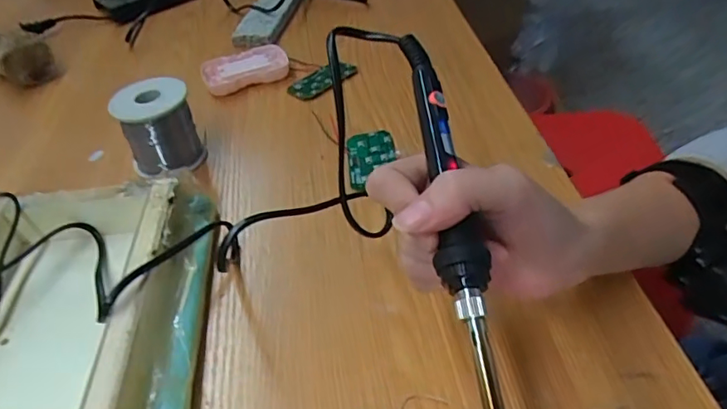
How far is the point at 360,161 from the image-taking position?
1.397ft

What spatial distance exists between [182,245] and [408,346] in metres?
0.149

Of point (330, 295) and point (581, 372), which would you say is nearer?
point (581, 372)

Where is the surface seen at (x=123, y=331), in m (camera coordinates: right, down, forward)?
(-0.126, 0.067, 0.265)

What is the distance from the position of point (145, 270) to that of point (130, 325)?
1.40 inches

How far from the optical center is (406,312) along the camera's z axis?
0.319 m

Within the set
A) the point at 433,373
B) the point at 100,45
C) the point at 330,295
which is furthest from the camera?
the point at 100,45

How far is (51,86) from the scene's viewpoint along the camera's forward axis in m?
0.574

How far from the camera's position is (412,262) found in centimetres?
25.2

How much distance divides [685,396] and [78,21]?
29.28 inches

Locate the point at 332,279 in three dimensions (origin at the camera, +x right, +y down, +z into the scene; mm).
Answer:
(-21, 48, 340)

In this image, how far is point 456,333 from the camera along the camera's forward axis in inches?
11.75

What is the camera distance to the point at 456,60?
58.0 centimetres

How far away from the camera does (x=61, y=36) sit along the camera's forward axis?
24.77 inches

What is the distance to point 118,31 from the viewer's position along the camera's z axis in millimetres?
670

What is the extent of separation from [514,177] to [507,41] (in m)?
1.253

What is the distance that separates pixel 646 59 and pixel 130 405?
83.86 inches

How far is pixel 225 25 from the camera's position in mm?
691

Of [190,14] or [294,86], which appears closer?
[294,86]

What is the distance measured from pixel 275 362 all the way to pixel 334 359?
34 mm

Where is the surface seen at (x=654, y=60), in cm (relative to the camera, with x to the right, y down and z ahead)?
(101.3, -50.9, 194.3)

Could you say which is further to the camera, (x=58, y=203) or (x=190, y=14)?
(x=190, y=14)

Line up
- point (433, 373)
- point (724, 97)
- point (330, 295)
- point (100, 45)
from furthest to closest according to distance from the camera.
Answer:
point (724, 97)
point (100, 45)
point (330, 295)
point (433, 373)
